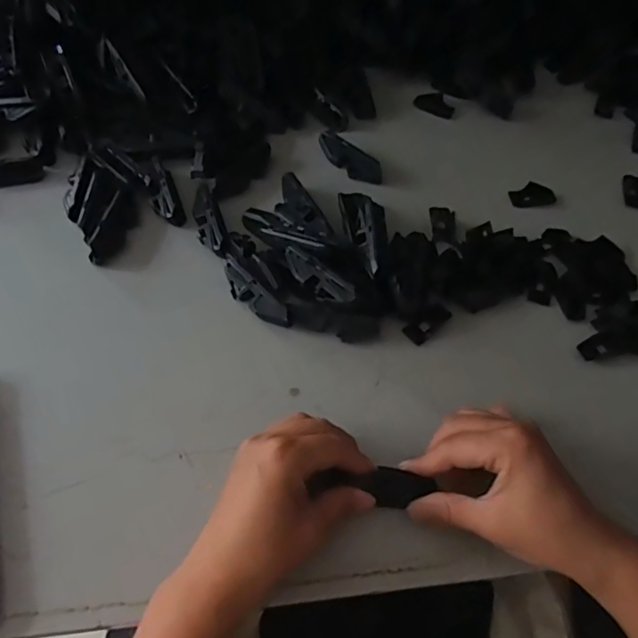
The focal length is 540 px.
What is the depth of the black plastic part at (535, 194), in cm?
50.1
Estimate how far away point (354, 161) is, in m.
0.50
